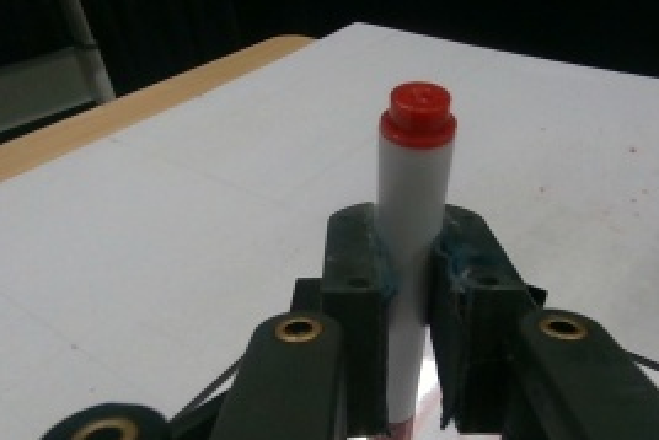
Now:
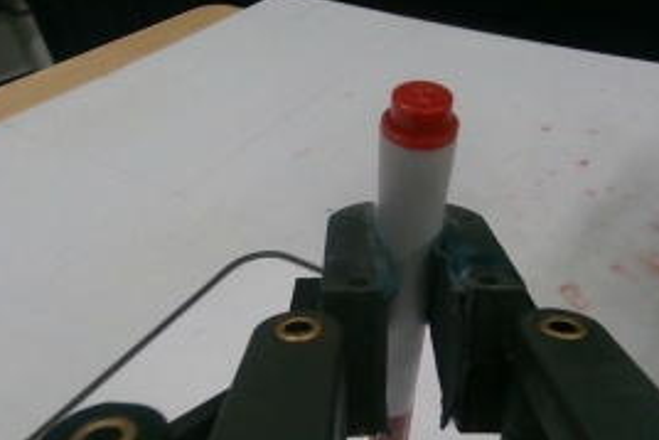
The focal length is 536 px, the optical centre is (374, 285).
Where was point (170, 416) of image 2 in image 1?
hidden
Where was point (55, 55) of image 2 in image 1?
[115, 86]
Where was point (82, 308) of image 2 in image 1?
[202, 305]
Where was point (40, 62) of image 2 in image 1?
[102, 93]
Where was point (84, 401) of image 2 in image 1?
[217, 390]
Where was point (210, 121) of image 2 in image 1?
[302, 138]
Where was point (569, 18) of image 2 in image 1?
[639, 48]
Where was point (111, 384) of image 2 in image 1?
hidden
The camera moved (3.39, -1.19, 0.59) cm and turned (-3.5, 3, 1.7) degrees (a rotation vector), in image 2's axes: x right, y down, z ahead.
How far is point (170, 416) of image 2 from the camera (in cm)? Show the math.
Same point in image 1: hidden, so can't triangulate
Depth ≈ 17.3 cm
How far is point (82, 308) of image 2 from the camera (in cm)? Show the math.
Same point in image 1: (202, 305)
Lens distortion: small
Corrected for the turn = (202, 305) rotated by (3.5, -3, -1.7) degrees = (171, 278)
Disparity in x = 171 - 82 = 89 px
Pixels from centre = 171 - 374 = -203 px
Depth = (focal length * move right - pixels from centre * move ahead) / disparity = (536 * 3.39 - (-203) * 0.59) / 89 = (1817.04 - (-119.77)) / 89 = 1936.81 / 89 = 21.8 cm
